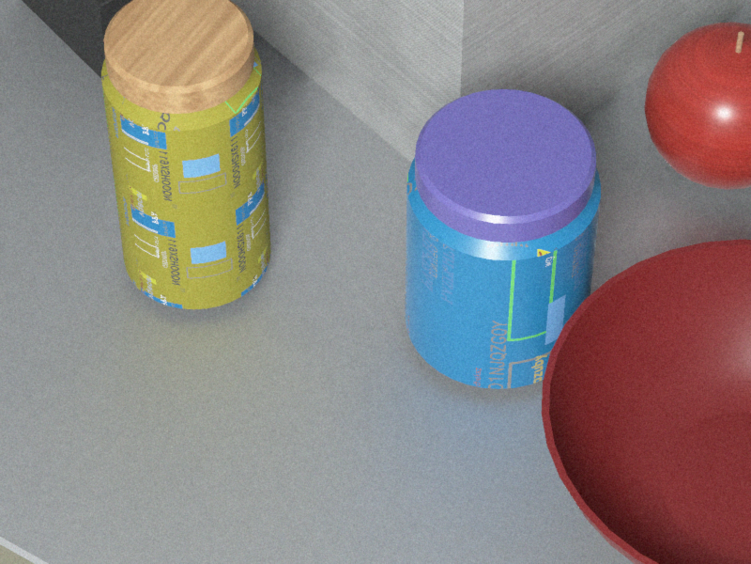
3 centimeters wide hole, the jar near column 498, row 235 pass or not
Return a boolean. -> False
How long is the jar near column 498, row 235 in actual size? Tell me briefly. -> Roughly 12.4 centimeters.
